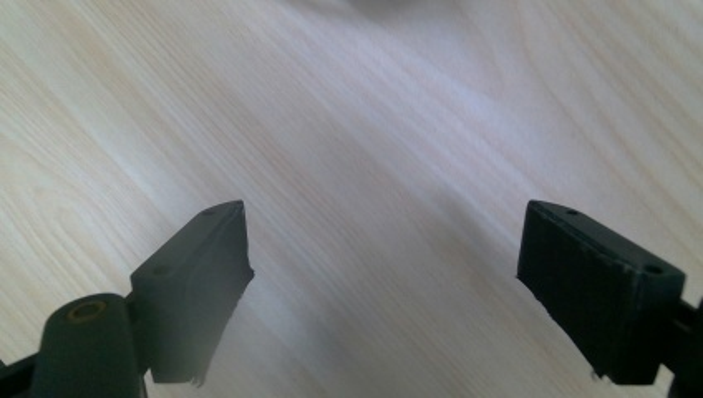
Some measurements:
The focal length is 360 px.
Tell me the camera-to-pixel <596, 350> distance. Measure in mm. Approximately 72 mm
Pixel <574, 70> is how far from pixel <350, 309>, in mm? Approximately 126 mm
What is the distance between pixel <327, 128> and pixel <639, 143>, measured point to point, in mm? Approximately 117 mm
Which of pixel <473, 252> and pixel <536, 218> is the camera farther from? Pixel <473, 252>
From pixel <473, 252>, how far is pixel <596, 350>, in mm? Approximately 71 mm
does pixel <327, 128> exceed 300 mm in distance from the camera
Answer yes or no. No
